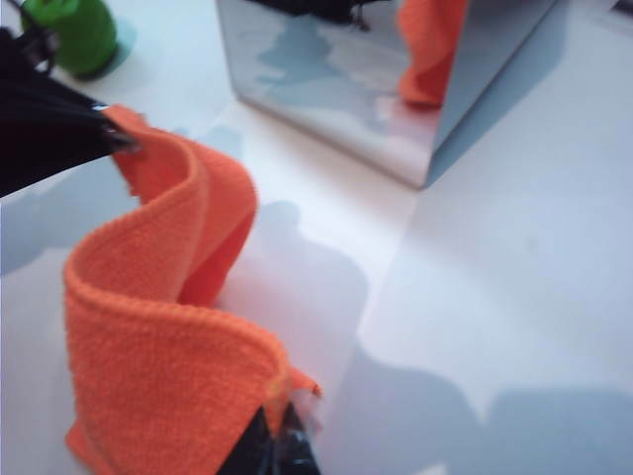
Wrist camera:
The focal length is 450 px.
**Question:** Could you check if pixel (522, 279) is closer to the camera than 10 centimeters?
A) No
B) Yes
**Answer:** A)

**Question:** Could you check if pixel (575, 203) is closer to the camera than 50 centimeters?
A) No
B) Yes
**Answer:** B)

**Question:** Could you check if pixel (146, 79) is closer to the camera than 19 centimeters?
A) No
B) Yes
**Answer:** A)

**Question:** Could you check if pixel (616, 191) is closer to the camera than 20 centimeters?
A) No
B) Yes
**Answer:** A)

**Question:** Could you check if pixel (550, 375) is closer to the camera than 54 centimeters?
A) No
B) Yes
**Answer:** B)

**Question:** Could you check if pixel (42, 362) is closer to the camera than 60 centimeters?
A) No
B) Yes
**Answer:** B)

